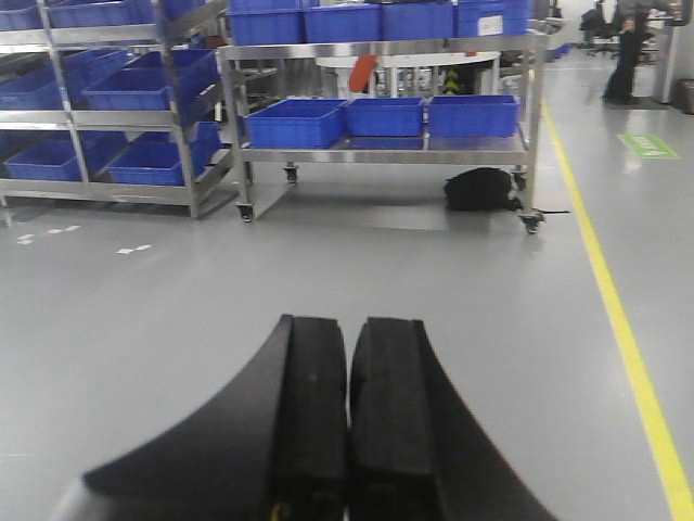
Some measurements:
camera depth of point (x=216, y=447) - 0.07 m.
point (x=531, y=307) camera depth - 1.87 m.
point (x=339, y=54)-to-point (x=132, y=135) depth gap - 0.90 m.
point (x=384, y=426) observed depth - 0.08 m.
point (x=612, y=326) camera distance - 1.75 m.
point (x=216, y=447) to point (x=612, y=326) straight line - 1.92 m.
distance from camera to point (x=642, y=335) - 1.69 m.
